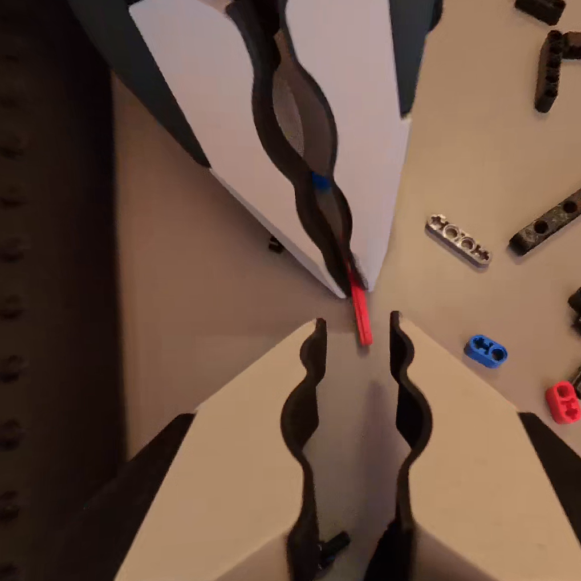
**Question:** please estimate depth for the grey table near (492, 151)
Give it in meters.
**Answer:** Maybe 0.204m.

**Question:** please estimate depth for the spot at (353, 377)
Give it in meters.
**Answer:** Maybe 0.169m.

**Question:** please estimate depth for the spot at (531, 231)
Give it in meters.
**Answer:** Maybe 0.177m.

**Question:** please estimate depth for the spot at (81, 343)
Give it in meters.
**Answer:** Maybe 0.172m.

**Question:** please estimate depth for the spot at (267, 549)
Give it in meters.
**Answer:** Maybe 0.063m.

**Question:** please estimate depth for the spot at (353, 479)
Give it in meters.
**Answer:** Maybe 0.154m.

